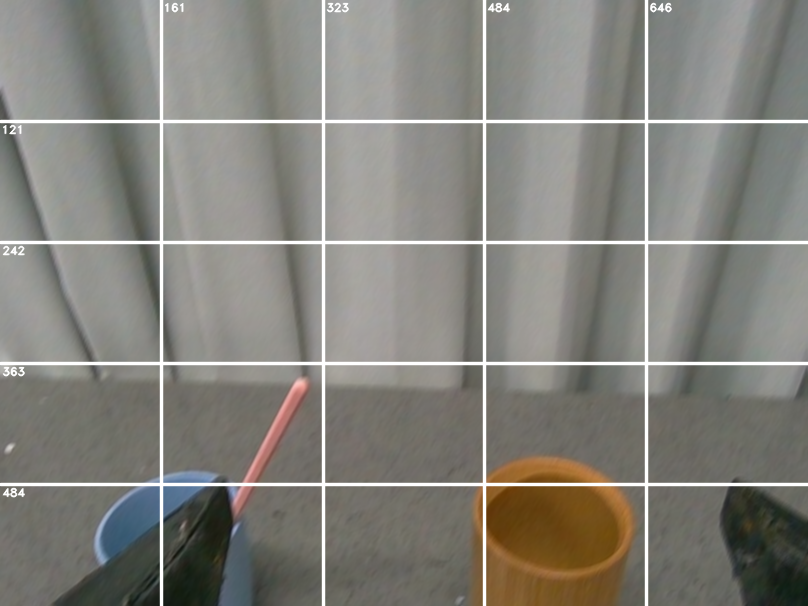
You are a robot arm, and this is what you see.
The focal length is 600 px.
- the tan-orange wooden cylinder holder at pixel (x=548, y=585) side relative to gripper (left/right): right
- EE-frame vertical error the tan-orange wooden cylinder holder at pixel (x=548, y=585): 0.164 m down
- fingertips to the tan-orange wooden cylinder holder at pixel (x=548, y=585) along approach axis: 0.115 m
